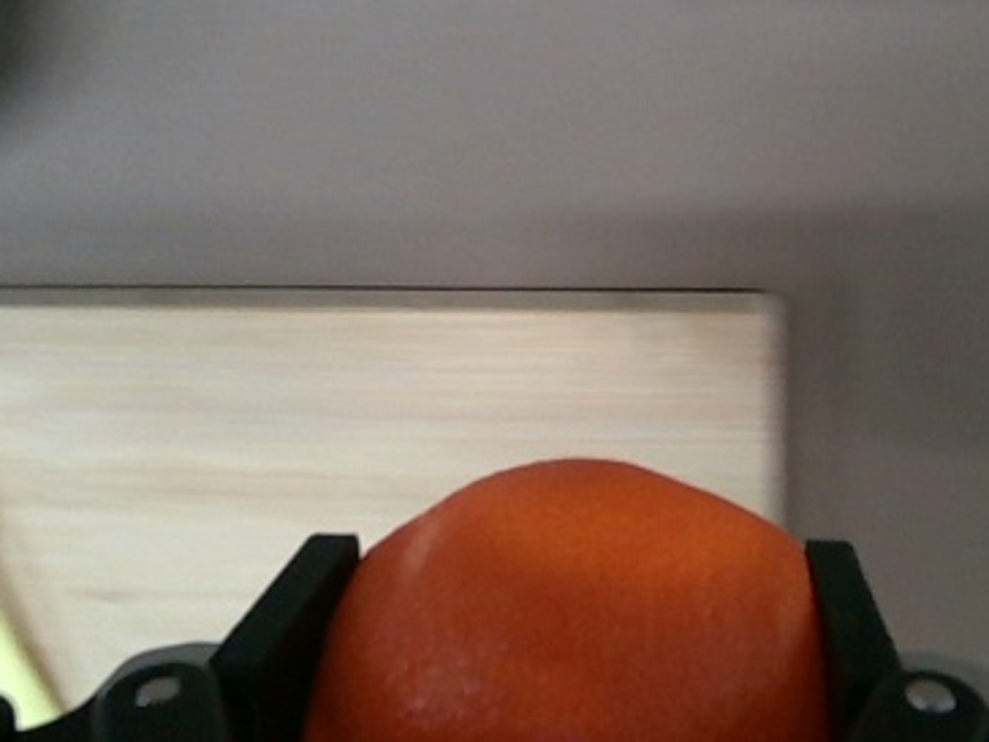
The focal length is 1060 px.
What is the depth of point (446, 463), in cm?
32.3
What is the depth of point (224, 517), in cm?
33.8
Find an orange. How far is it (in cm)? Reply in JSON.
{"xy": [571, 664], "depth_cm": 11.0}
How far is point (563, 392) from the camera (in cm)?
31.2
